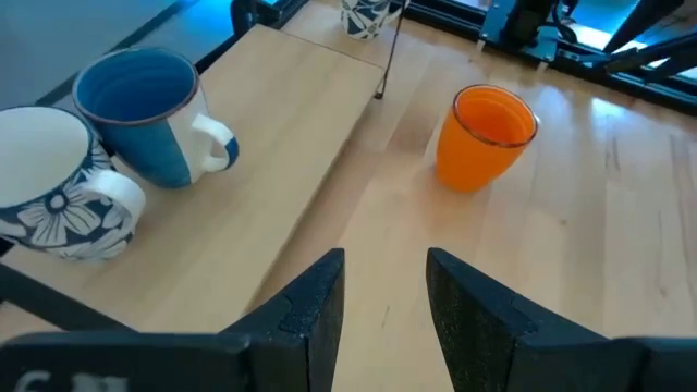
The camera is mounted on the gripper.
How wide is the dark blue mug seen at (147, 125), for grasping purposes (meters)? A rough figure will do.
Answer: 0.08
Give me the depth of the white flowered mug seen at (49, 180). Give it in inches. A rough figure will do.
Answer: 9
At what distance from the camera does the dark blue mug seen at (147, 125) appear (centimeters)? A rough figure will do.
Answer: 25
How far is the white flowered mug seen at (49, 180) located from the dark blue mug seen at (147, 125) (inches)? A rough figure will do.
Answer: 3
